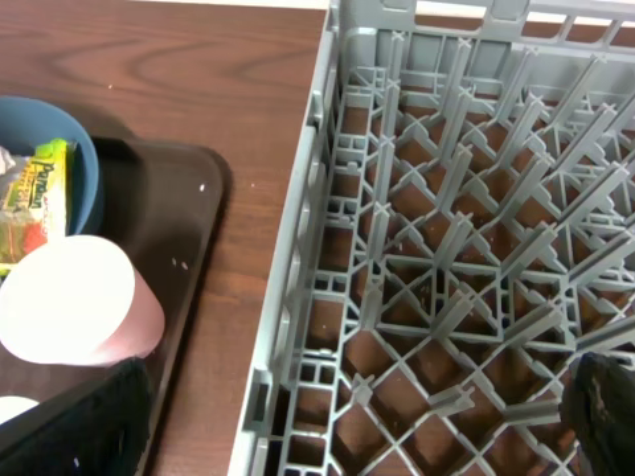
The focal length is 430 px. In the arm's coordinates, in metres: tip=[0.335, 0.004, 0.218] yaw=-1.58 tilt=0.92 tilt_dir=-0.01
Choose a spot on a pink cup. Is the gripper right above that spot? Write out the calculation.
Pink cup: at (80, 311)
Where the gripper would land: (349, 441)
Gap right in the picture ≈ -0.154 m
Gap up in the picture ≈ 0.061 m
Picture right, in the arm's axes = (cos(yaw), sin(yaw)) = (cos(-1.58), sin(-1.58)) = (-0.009, -1.000)
Picture up, in the arm's axes = (-sin(yaw), cos(yaw)) = (1.000, -0.009)
Move = gap right × picture right + gap up × picture up = -0.154 × (-0.009, -1.000) + 0.061 × (1.000, -0.009) = (0.062, 0.153) m
Target = tip + move = (0.335, 0.004) + (0.062, 0.153) = (0.397, 0.157) m
Distance to move = √(0.062² + 0.153²) = 0.165 m
Lined up (within 0.02 m)? 0.165 ≥ 0.02, so no
